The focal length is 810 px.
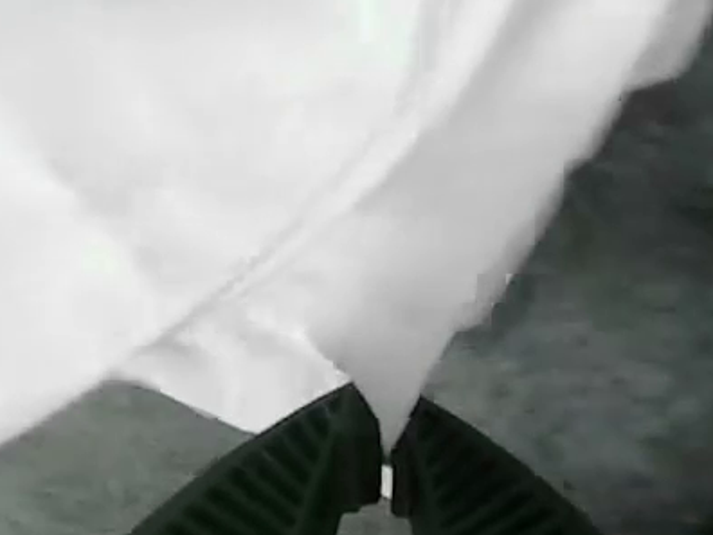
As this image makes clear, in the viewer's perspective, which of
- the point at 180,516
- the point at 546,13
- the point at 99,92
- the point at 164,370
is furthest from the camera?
the point at 164,370

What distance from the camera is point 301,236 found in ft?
0.47

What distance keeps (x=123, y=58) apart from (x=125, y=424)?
0.250 ft

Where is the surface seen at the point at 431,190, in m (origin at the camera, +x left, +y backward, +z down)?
(-0.012, -0.134, -0.013)

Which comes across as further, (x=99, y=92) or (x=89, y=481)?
(x=89, y=481)

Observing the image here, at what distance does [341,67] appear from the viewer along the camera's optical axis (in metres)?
0.14

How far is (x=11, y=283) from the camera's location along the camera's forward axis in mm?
164

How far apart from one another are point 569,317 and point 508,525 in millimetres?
61

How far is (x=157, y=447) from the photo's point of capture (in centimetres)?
17.7

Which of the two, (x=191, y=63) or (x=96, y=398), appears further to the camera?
(x=96, y=398)

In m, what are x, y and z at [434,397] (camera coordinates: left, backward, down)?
(-0.016, -0.163, 0.026)

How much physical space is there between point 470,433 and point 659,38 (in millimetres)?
70

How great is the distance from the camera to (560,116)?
128 mm

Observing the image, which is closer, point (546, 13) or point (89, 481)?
point (546, 13)

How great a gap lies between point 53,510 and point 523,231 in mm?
123

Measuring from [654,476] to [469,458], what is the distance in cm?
7.1

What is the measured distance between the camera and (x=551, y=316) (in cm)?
15.2

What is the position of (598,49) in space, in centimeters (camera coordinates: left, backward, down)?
(-3.8, -12.5, -3.4)

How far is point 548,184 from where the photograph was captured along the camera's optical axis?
0.447 feet

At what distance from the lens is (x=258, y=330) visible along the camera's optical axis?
15.2cm

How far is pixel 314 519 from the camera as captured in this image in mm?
104

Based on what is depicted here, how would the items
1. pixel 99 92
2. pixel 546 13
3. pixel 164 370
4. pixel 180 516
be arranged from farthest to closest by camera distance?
pixel 164 370, pixel 99 92, pixel 546 13, pixel 180 516

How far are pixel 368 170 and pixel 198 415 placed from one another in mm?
67
